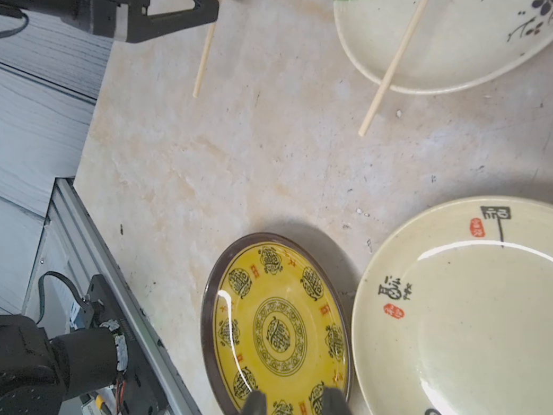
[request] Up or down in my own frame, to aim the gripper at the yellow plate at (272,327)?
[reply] down
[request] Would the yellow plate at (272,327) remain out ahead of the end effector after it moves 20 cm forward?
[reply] No.
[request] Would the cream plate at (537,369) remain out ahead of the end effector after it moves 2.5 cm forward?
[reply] Yes.
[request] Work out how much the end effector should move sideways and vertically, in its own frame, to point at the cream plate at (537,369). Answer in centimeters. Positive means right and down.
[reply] (11.7, 6.2)
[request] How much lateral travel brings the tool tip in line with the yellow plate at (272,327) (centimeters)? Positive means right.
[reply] -2.0
